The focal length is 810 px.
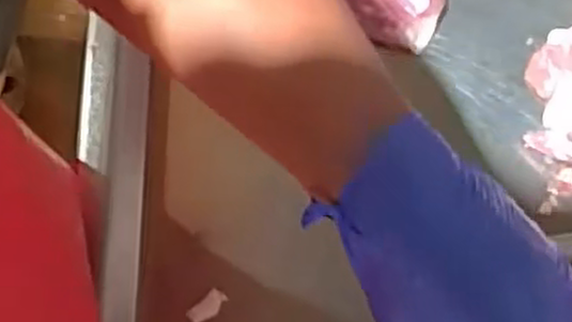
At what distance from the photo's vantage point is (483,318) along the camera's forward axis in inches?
11.71

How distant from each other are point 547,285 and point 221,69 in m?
0.149

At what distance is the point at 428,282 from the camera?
29.7 cm

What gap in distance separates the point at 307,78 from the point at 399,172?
0.159ft

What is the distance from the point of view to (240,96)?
0.309m

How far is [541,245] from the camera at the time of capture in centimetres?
31.0

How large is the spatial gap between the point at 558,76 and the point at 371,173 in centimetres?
33.5

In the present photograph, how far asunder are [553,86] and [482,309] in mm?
323

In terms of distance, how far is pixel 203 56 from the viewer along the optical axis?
308 millimetres

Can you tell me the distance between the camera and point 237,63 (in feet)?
0.990

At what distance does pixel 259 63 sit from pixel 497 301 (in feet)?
0.412

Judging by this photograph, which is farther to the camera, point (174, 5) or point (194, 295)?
point (194, 295)

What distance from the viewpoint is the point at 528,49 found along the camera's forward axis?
59.7 centimetres

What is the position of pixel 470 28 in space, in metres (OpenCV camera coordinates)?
(0.142, -0.102, 0.608)

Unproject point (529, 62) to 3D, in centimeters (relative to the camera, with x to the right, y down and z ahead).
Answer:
(18.3, -7.4, 58.9)

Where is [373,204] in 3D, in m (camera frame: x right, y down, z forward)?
(0.032, 0.016, 0.290)

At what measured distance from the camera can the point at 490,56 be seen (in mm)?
598

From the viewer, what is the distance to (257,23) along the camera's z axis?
0.298 m

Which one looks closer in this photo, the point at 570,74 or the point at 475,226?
the point at 475,226

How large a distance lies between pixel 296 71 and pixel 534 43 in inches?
14.22
